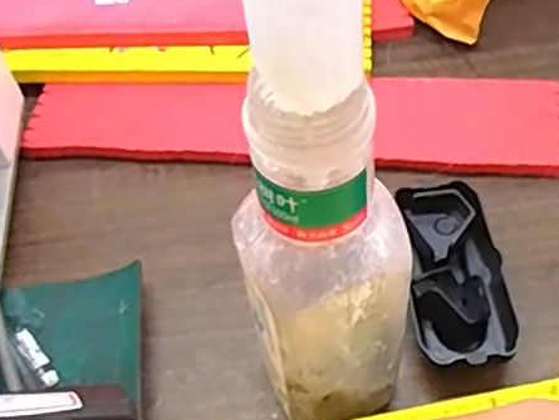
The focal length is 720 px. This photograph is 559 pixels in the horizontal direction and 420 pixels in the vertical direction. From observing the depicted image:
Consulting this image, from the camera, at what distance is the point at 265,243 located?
25.8cm

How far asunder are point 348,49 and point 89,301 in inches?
10.38

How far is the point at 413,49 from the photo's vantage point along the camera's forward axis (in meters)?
0.521

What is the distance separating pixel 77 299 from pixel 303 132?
0.245m

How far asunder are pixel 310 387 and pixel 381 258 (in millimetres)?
78

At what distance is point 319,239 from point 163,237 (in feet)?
0.681

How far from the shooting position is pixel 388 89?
0.478 meters

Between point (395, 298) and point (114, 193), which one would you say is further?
point (114, 193)

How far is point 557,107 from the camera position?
1.504 feet

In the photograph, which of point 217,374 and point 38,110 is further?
point 38,110

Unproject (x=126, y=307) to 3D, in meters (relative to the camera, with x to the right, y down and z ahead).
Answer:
(-0.082, 0.052, 0.393)

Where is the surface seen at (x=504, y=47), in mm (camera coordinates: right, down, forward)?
(162, -118, 513)

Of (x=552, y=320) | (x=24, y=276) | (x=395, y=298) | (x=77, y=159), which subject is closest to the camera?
(x=395, y=298)

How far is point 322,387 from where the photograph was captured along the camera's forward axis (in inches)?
12.07

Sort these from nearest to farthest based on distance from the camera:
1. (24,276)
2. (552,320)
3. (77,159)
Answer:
(552,320), (24,276), (77,159)

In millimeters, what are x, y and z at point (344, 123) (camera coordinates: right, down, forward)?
(19, -25, 212)

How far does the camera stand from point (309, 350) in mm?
281

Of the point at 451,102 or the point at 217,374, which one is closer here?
the point at 217,374

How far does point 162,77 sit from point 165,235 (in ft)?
0.439

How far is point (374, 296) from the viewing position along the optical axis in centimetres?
26.5

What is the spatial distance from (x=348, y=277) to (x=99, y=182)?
0.849ft

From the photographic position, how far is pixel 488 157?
1.425ft

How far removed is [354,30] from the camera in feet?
0.623
